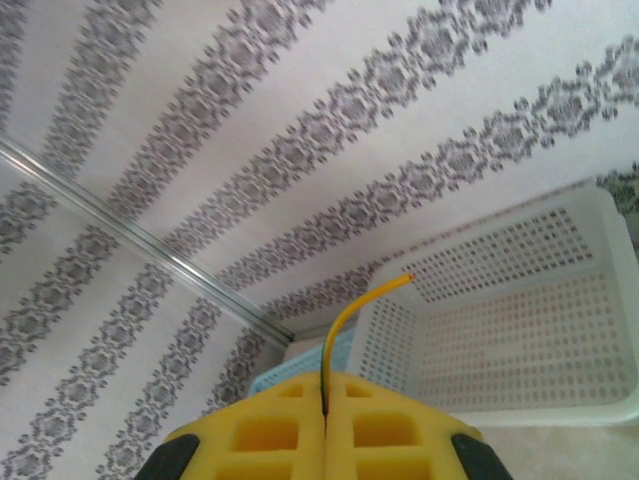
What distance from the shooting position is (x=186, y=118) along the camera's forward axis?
565 millimetres

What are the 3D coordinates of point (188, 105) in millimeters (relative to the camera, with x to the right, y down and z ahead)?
(-184, -194, 546)

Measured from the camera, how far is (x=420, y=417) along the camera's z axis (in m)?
0.069

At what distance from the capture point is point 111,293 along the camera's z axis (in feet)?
2.558

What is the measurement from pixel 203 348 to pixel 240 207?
367 mm

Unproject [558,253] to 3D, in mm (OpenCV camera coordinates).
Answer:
(306, 12, 499)

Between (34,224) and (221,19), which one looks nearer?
(221,19)

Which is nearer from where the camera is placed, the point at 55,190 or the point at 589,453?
the point at 589,453

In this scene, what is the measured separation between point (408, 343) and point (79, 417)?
1.928 ft

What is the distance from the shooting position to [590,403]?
396mm

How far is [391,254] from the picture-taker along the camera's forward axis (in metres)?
0.651

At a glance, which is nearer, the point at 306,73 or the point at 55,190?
the point at 306,73

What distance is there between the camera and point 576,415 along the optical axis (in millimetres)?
309

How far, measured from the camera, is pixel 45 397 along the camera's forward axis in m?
0.663

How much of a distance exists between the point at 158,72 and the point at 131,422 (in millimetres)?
620

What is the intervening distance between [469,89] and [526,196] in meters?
0.162

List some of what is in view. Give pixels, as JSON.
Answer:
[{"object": "thin yellow strand", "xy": [344, 314]}]

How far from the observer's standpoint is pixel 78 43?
522 mm
